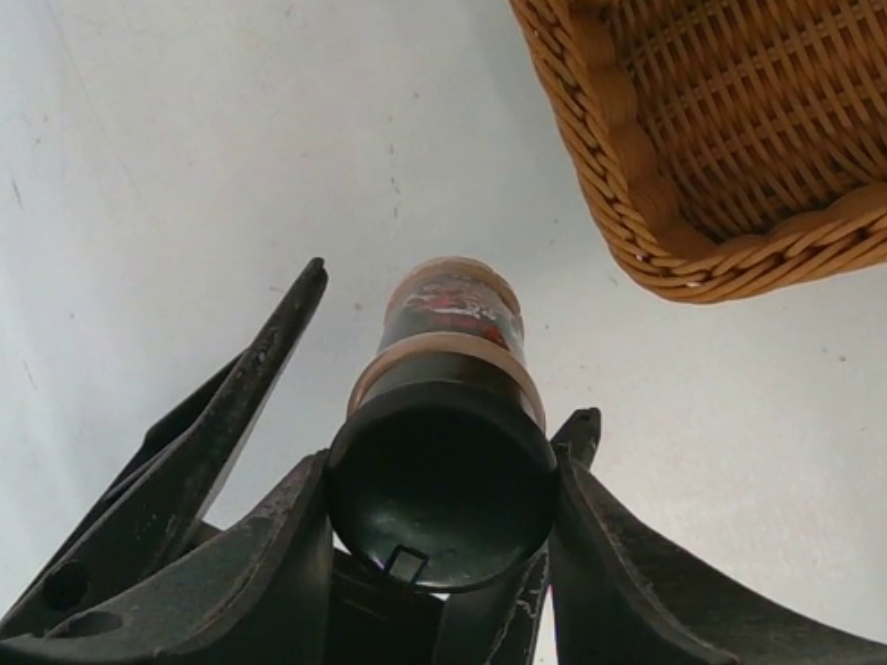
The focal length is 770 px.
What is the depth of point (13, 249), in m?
0.58
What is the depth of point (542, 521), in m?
0.13
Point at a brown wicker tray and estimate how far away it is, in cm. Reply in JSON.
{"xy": [832, 111], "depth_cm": 27.9}
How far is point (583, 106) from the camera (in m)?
0.27
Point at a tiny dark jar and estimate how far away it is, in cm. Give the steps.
Location: (442, 460)
Edge pixels: (344, 424), (542, 424)
Size in the image = 542 - 344 = 198 px
Real size ~ 3.4 cm
Depth = focal length * real size / size in the image = 770 * 3.4 / 198 = 13.2 cm
